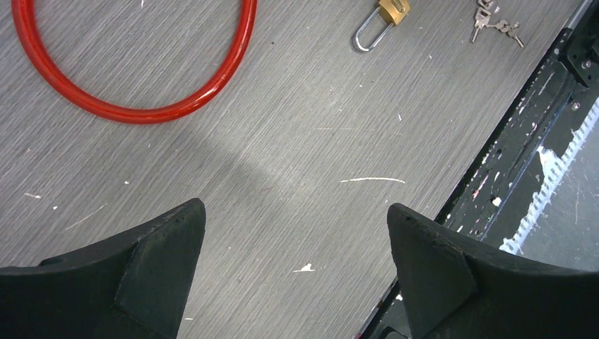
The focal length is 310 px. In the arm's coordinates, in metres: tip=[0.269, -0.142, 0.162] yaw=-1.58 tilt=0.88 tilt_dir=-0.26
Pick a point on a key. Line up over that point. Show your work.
Key: at (483, 14)
Going straight down, the gripper lands at: (252, 185)
Error right in the picture ≈ 0.272 m
Error up in the picture ≈ 0.196 m
Picture right, in the arm's axes = (cos(yaw), sin(yaw)) = (cos(-1.58), sin(-1.58)) = (-0.009, -1.000)
Picture up, in the arm's axes = (-sin(yaw), cos(yaw)) = (1.000, -0.009)
Move = error right · picture right + error up · picture up = 0.272 · (-0.009, -1.000) + 0.196 · (1.000, -0.009) = (0.194, -0.274) m
Target = tip + move = (0.269, -0.142) + (0.194, -0.274) = (0.463, -0.416) m
Length of the move = √(0.194² + (-0.274)²) = 0.336 m
Lined up already (within 0.02 m)? 0.336 ≥ 0.02, so no
